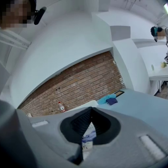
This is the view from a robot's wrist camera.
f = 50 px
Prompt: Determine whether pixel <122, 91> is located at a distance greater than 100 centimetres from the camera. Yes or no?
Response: no

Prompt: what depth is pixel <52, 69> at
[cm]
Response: 71.5

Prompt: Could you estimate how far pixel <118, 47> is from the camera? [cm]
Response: 47.9

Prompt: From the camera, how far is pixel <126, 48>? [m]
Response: 0.452

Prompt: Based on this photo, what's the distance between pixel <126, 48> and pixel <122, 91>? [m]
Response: 0.629

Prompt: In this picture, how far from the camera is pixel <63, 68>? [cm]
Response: 70.9

